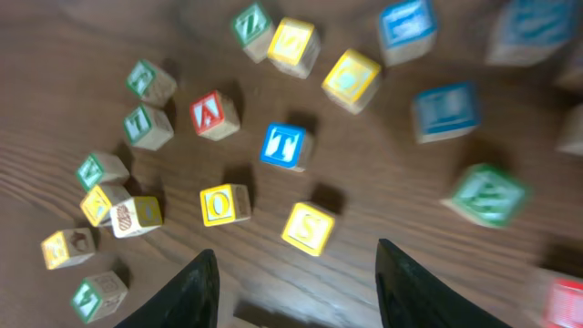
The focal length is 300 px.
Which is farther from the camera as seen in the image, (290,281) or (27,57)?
(27,57)

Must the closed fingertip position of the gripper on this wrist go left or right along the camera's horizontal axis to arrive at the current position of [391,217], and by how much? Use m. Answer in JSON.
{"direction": "right", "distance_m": 0.078}

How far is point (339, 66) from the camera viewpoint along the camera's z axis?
0.721 ft

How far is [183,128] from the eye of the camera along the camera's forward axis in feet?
0.978

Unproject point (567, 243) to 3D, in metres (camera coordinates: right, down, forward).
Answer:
(0.179, 0.052, 0.188)

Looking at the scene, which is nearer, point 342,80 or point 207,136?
point 342,80

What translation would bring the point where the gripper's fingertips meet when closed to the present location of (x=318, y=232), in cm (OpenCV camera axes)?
(2.1, 1.5, 11.6)

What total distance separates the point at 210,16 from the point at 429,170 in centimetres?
25.7

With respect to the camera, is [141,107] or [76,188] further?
[76,188]

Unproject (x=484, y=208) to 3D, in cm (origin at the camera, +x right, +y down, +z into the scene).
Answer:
(12.0, 2.8, 17.9)

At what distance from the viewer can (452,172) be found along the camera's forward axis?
0.214 metres

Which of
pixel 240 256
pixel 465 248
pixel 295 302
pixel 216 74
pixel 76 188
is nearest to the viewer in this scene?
pixel 465 248

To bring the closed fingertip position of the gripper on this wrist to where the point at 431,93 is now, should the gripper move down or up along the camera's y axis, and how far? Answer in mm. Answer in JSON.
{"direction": "up", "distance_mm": 81}

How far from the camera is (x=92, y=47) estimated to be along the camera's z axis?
1.177ft

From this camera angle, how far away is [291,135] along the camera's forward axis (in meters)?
0.227

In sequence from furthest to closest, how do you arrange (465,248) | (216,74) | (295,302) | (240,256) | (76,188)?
1. (76,188)
2. (216,74)
3. (240,256)
4. (295,302)
5. (465,248)

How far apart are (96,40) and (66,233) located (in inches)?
9.04

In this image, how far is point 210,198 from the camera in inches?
9.57

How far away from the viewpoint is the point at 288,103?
0.264 metres

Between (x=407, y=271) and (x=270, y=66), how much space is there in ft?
0.778

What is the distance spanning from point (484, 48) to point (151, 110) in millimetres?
289

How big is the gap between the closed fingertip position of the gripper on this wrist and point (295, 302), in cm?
16.5

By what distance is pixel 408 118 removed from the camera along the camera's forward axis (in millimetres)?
229

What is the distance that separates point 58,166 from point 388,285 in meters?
0.407

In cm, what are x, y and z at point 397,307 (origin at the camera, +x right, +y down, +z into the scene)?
(3.0, 4.0, 8.0)

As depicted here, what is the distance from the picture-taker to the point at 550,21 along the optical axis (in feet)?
0.590

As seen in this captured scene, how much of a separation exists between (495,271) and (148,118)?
0.304 meters
